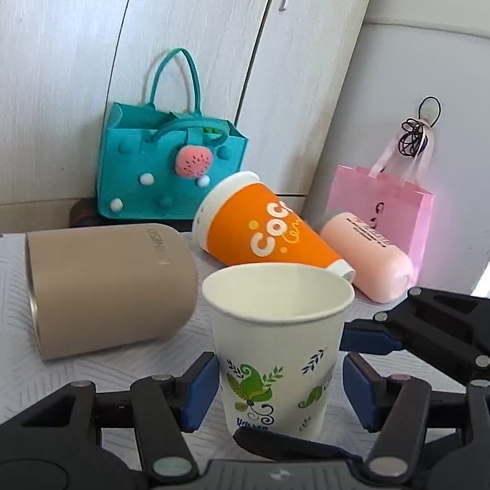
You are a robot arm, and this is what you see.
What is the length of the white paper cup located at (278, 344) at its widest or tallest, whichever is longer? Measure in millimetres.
~74 mm
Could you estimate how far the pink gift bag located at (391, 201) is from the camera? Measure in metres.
~0.890 m
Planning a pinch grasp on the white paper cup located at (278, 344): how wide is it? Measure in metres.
~0.049 m
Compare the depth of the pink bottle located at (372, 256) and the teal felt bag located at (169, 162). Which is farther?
the teal felt bag
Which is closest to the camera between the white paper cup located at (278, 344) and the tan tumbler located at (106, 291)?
the white paper cup
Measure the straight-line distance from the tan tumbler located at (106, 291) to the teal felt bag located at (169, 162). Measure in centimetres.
~54.6 cm
